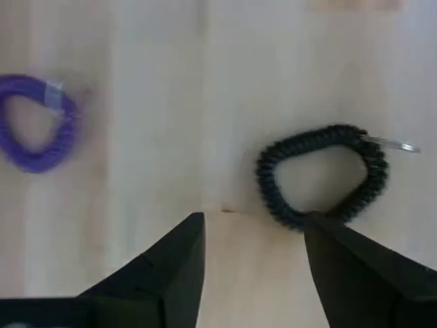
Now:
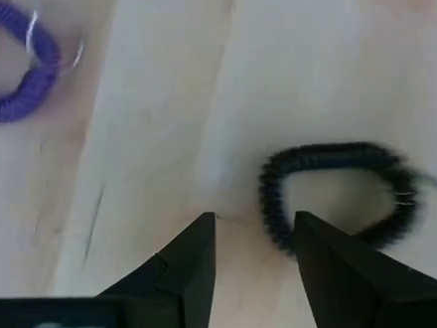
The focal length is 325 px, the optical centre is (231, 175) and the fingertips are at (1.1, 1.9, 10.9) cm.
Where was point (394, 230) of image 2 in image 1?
[373, 189]
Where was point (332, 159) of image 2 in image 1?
[311, 144]
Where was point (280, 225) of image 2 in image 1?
[279, 205]
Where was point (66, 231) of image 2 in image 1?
[106, 246]
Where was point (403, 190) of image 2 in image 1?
[371, 156]
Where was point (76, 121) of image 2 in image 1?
[99, 158]
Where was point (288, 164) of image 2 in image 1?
[276, 156]
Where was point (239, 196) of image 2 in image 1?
[241, 189]
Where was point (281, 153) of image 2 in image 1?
[269, 148]
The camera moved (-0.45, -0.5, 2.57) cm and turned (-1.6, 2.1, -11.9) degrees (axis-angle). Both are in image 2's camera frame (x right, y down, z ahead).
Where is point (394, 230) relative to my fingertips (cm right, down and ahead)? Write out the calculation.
In image 1: (373, 189)
Lens distortion: small
Corrected for the turn = (373, 189) rotated by (1.6, -2.1, 11.9) degrees = (354, 207)
Disparity in x = 354 − 394 = -40 px
Pixels from centre = 354 − 231 = 123 px
Depth = (focal length × move right − pixels from centre × move ahead) / disparity = (325 × (-0.45) − 123 × 2.57) / (-40) = (-146.25 − 316.11) / (-40) = -462.36 / (-40) = 11.6 cm
Right of the camera = (x − centre x) × depth / focal length = (394 − 231) × 11.6 / 325 = 5.8 cm
Down from the camera = (y − centre y) × depth / focal length = (230 − 175) × 11.6 / 325 = 2.0 cm
Offset = (right, down, depth) − fingertips = (5.8, 2.0, 11.6) − (1.1, 1.9, 10.9) = (4.7, 0.1, 0.7) cm
Between the fingers? maybe
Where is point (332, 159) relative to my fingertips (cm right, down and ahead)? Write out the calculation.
In image 1: (311, 144)
Lens distortion: small
Corrected for the turn = (311, 144) rotated by (1.6, -2.1, 11.9) degrees = (304, 151)
Disparity in x = 304 − 332 = -28 px
Pixels from centre = 304 − 231 = 73 px
Depth = (focal length × move right − pixels from centre × move ahead) / disparity = (325 × (-0.45) − 73 × 2.57) / (-28) = (-146.25 − 187.61) / (-28) = -333.86 / (-28) = 11.9 cm
Right of the camera = (x − centre x) × depth / focal length = (332 − 231) × 11.9 / 325 = 3.7 cm
Down from the camera = (y − centre y) × depth / focal length = (159 − 175) × 11.9 / 325 = -0.6 cm
Offset = (right, down, depth) − fingertips = (3.7, -0.6, 11.9) − (1.1, 1.9, 10.9) = (2.6, -2.5, 1.0) cm
Between the fingers? no
